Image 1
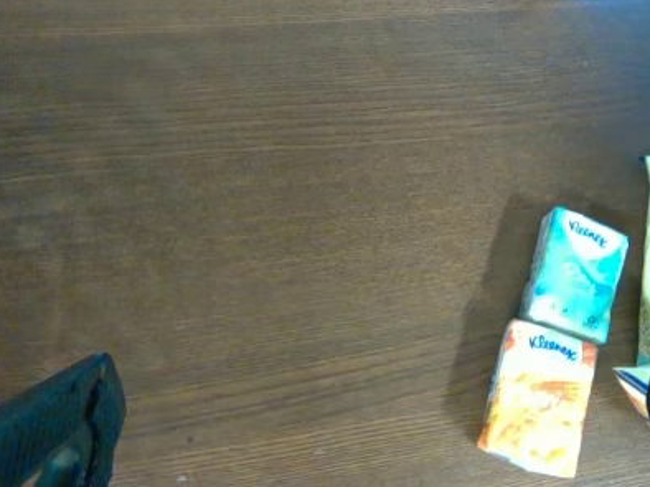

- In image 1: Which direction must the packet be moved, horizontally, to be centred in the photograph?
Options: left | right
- left
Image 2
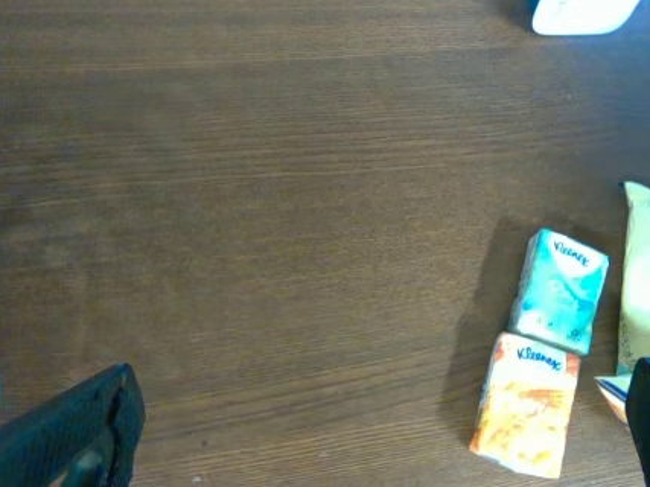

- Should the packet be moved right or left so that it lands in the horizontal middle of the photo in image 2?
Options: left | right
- left
